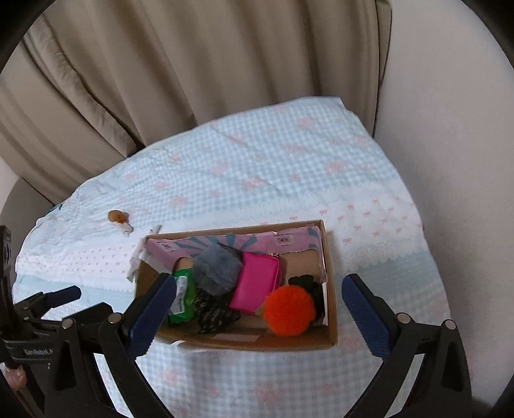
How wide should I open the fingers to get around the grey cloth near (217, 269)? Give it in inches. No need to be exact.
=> 3 inches
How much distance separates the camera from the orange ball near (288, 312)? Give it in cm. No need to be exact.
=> 22 centimeters
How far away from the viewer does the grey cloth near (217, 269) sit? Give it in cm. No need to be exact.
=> 28 centimeters
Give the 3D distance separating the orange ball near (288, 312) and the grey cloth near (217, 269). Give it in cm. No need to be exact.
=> 12 centimeters
